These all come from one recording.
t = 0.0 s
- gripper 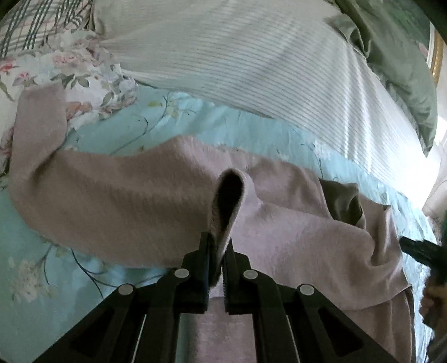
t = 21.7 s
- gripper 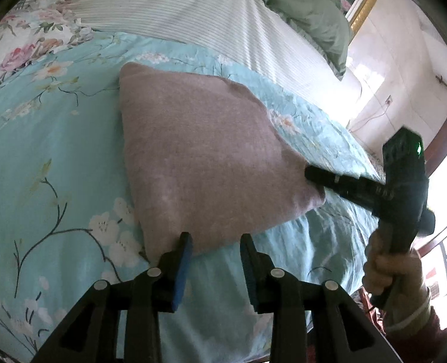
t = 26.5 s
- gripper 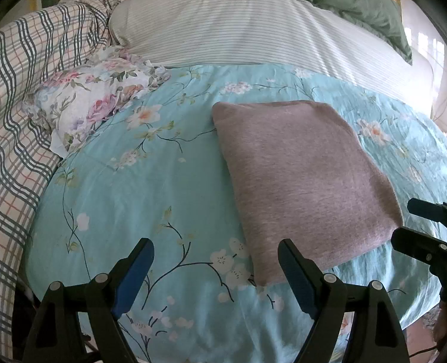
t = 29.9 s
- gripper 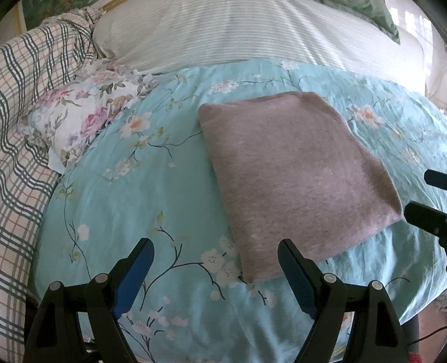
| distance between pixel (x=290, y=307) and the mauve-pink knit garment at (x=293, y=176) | 0.134 m. |
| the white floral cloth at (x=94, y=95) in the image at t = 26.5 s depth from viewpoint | 0.354 m. |
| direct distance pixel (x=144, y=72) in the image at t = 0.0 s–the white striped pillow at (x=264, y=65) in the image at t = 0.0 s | 0.282 m. |
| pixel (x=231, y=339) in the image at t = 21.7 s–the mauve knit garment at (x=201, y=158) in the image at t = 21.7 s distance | 0.143 m. |
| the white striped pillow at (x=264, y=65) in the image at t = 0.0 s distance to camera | 0.338 m. |
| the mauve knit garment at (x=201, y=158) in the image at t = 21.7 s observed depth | 0.144 m. |
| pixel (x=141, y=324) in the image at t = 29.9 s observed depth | 0.134 m. |
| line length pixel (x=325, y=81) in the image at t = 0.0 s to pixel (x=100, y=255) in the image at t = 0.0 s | 0.513 m. |
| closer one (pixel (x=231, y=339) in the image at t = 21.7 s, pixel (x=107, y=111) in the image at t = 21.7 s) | Pixel (x=231, y=339) in the image at t = 21.7 s. |
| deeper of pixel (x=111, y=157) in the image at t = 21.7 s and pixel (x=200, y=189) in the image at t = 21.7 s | Pixel (x=111, y=157) in the image at t = 21.7 s. |
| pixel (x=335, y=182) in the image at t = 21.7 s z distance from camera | 0.160 m. |
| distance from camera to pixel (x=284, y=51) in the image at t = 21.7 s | 0.536 m. |
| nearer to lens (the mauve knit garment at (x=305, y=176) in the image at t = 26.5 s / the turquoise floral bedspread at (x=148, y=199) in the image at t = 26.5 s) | The mauve knit garment. |
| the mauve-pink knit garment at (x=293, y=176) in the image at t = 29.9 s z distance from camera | 0.188 m. |
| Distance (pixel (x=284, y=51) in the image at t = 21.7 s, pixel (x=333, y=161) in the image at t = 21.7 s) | 0.447 m. |
